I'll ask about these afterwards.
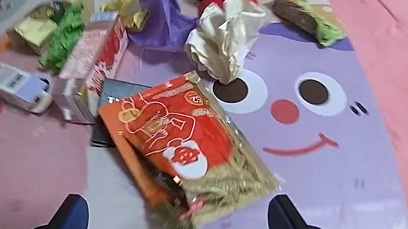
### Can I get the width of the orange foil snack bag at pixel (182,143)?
Roughly 11.5 centimeters

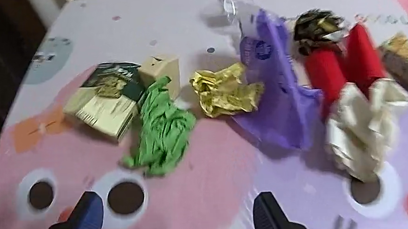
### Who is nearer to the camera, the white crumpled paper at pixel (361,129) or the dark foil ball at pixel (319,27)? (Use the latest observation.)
The white crumpled paper

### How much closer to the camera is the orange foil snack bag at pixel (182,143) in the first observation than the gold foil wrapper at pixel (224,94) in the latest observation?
5.4 centimeters

